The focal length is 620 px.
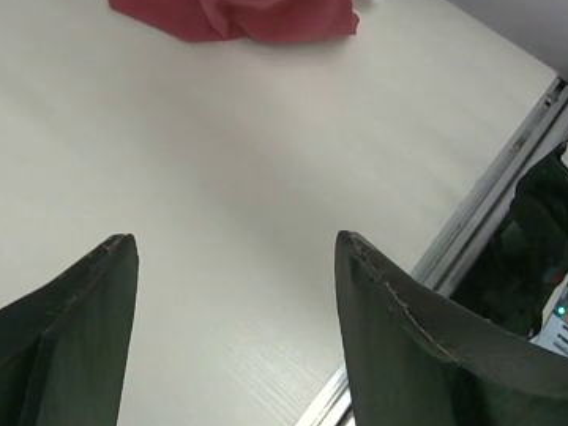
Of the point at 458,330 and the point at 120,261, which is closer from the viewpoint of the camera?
the point at 458,330

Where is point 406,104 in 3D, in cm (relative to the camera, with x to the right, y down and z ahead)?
(13.0, -11.6, 66.6)

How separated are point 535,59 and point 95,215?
1.783 ft

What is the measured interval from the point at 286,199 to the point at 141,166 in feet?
0.454

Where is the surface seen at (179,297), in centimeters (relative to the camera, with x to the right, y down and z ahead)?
(-8.8, 7.0, 51.3)

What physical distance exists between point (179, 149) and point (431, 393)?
1.708ft

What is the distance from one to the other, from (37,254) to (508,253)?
0.406m

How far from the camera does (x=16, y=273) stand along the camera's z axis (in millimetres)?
491

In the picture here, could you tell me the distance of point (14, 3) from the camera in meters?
0.617

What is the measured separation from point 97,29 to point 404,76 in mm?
338

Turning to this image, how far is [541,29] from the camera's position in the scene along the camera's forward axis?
75.5 cm

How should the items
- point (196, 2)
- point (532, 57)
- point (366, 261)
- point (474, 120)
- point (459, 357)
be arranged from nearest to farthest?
point (459, 357) → point (366, 261) → point (196, 2) → point (474, 120) → point (532, 57)

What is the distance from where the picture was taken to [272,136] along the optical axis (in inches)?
23.98

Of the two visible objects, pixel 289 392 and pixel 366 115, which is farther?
pixel 366 115

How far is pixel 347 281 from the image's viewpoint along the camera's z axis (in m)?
0.135

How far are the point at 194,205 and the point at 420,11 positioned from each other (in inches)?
15.22

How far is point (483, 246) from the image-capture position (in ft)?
1.953

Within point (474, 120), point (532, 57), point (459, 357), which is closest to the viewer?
point (459, 357)

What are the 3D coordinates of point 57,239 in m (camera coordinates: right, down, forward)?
(-0.193, 0.022, 0.512)

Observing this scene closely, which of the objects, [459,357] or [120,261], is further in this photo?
[120,261]

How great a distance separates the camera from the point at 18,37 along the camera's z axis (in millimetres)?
599

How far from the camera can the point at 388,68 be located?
0.685 meters

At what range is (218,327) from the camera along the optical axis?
0.510m
